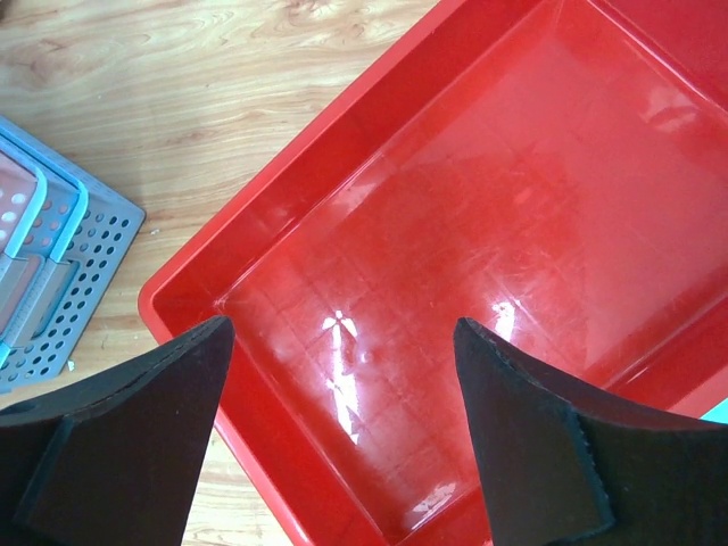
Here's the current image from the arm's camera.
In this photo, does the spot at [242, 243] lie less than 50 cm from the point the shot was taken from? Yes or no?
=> yes
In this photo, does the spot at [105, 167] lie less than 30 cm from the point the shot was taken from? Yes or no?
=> no
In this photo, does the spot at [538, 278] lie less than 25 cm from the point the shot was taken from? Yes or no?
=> no
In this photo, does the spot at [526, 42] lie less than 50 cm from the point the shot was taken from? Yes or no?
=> yes
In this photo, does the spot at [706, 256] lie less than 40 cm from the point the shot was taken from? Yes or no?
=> yes
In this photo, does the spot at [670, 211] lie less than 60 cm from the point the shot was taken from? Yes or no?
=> yes
